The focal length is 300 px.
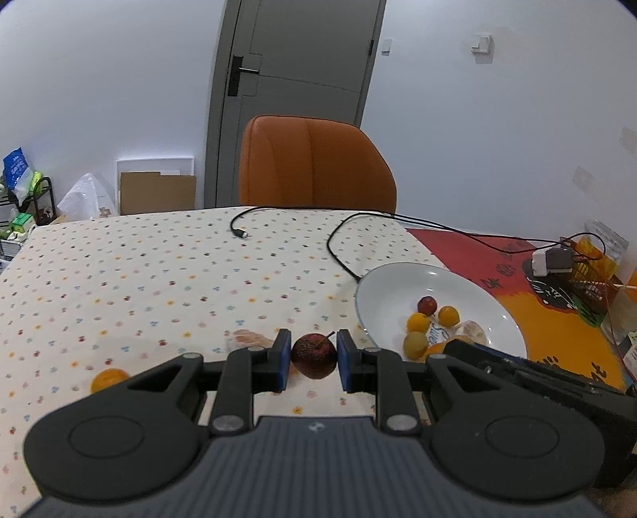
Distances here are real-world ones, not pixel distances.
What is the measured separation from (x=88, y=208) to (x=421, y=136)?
1600 mm

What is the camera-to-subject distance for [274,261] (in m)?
0.37

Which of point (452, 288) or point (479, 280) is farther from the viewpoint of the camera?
point (479, 280)

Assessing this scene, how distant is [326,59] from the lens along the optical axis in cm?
132.4

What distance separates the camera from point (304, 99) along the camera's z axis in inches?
56.12

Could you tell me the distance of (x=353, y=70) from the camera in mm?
1396

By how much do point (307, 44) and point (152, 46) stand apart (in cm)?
81.4

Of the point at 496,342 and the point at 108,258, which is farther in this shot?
the point at 108,258

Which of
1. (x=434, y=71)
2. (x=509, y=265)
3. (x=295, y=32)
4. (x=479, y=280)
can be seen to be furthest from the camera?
(x=295, y=32)

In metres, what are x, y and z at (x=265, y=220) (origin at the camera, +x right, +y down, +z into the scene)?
(-0.080, -0.073, 0.464)

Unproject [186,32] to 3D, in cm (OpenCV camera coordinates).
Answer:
(-63.8, -115.4, 102.0)

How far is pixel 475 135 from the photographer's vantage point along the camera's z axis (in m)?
0.87

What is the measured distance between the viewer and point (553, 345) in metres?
0.32

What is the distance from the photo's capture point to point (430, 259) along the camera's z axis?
0.45 meters

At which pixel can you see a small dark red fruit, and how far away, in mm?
(313,356), 125 mm

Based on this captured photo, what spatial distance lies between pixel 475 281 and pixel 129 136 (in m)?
1.61

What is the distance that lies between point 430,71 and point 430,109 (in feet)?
0.62

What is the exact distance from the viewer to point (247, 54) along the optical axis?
1187mm
